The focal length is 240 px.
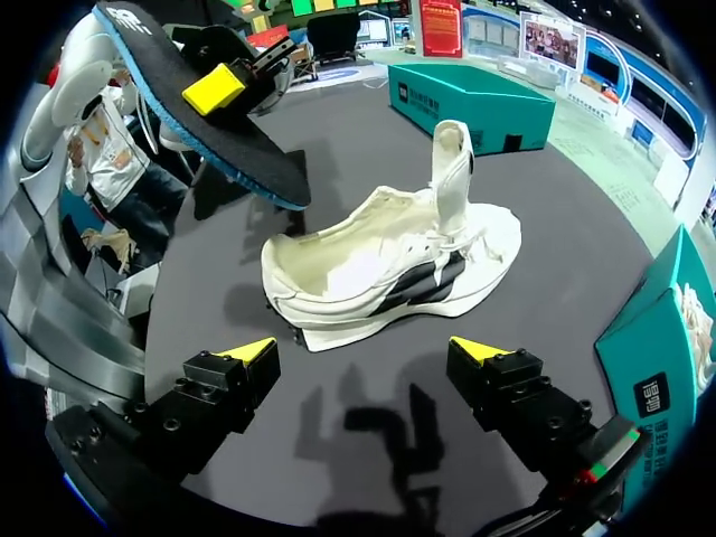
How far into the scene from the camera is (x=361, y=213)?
0.681 feet

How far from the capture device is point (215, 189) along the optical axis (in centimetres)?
45.9

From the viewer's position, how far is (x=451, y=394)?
0.620ft

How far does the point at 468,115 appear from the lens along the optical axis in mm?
335

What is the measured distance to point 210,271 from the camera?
0.314m

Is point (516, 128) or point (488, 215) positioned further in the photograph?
point (516, 128)

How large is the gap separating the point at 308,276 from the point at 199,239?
29.4 cm

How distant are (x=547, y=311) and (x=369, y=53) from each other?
7634 mm

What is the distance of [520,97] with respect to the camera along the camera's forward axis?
30.8cm

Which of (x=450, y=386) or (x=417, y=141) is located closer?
(x=450, y=386)

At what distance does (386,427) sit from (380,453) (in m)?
0.028

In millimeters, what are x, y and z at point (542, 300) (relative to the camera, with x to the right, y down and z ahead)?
(220, 53, 227)

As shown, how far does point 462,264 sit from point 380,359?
0.121 meters

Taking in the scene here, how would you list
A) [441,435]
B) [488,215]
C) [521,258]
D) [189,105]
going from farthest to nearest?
[521,258]
[488,215]
[441,435]
[189,105]

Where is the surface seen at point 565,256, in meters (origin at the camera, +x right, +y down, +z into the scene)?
(0.297, -0.001, 0.255)

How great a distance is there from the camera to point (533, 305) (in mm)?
226

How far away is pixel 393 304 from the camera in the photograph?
195mm

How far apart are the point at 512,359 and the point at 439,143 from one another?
0.171 metres

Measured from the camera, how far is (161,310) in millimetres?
278

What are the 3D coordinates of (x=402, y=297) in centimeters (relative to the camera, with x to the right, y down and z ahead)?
(3.2, 3.3, 19.1)

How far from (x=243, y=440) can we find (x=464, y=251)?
301mm

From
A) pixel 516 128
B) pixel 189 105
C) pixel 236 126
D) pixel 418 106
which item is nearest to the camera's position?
pixel 189 105

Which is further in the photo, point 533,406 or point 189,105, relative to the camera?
point 189,105
